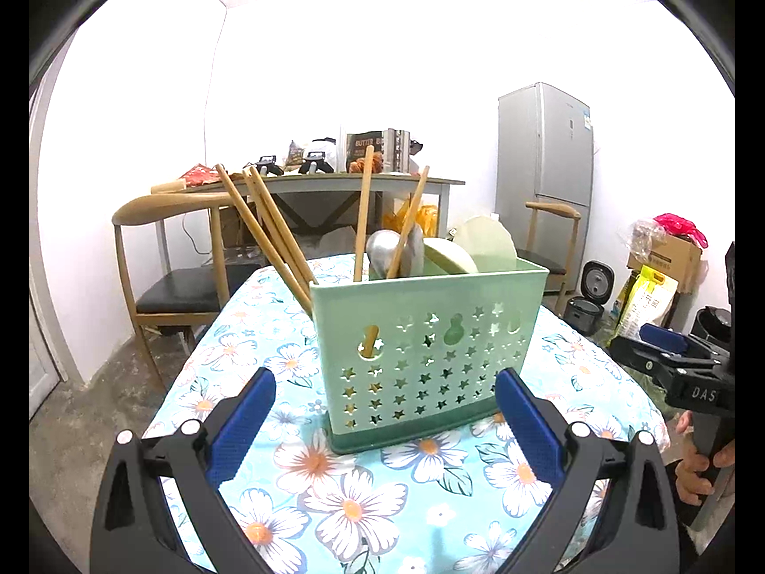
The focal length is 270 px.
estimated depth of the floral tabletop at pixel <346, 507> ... 5.7 in
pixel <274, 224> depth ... 7.5 in
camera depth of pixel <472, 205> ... 85.9 in
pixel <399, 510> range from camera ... 5.6 in
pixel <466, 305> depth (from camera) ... 7.1 in
